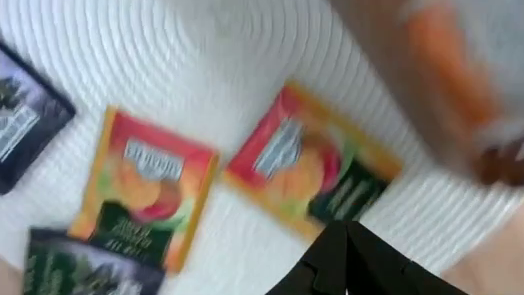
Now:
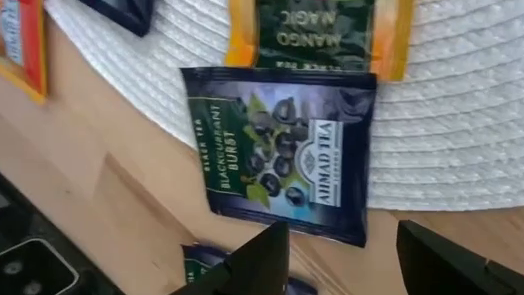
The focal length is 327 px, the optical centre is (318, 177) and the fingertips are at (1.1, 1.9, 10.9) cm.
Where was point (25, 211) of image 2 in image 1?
out of view
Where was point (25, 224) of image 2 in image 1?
out of view
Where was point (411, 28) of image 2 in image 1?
[189, 250]
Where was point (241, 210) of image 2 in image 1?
out of view
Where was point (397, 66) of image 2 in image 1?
[178, 265]
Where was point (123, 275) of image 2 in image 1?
out of view
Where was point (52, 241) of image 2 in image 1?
out of view
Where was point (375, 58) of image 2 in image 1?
[167, 260]
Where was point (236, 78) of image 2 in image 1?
[75, 243]
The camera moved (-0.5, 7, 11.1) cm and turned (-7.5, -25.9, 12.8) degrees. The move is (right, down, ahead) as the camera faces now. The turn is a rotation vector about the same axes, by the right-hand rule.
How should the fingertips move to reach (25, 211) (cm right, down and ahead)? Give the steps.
Match in image 1: out of view, so can't triangulate
Estimated depth ≈ 22.2 cm
Right of the camera ≈ -20.2 cm
Down from the camera ≈ 2.3 cm
Offset = (right, down, depth) − fingertips = (-20.2, 2.3, 22.2) − (1.1, 1.9, 10.9) = (-21.3, 0.4, 11.3) cm
Would closing now pinch that exact spot? no
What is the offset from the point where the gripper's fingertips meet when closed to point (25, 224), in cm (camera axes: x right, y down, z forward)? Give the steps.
Match in image 1: out of view, so can't triangulate
Estimated depth ≈ 21.6 cm
Right of the camera ≈ -19.7 cm
Down from the camera ≈ 3.1 cm
Offset = (right, down, depth) − fingertips = (-19.7, 3.1, 21.6) − (1.1, 1.9, 10.9) = (-20.8, 1.2, 10.7) cm
Would closing now pinch that exact spot? no
